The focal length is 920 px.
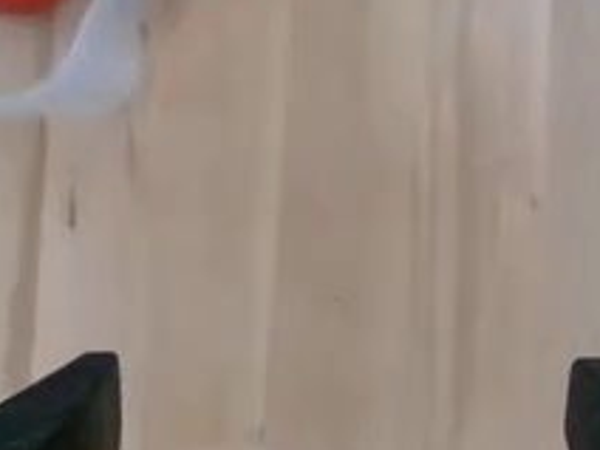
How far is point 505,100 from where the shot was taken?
328 mm

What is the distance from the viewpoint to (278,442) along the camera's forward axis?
1.074 ft

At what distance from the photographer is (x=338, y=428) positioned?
1.068 ft

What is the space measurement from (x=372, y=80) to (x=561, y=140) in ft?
0.229

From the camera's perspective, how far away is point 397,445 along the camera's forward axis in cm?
32.3

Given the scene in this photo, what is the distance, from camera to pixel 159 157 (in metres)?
0.339

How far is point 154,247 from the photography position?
337 mm

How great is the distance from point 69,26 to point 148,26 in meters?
0.030

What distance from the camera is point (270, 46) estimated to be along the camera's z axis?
0.338 m

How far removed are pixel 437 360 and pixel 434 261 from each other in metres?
0.035

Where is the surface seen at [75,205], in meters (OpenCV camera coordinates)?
(-0.084, -0.007, 0.341)

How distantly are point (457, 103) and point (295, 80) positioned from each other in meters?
0.059

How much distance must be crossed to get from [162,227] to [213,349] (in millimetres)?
49

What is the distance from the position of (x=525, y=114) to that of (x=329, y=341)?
10.6 cm

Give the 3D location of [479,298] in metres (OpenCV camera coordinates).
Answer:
(0.063, 0.026, 0.324)

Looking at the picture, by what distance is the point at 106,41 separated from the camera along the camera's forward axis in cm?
32.6

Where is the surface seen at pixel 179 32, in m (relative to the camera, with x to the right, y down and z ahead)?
(-0.045, -0.071, 0.342)

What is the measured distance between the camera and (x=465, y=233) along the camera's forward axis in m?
0.326
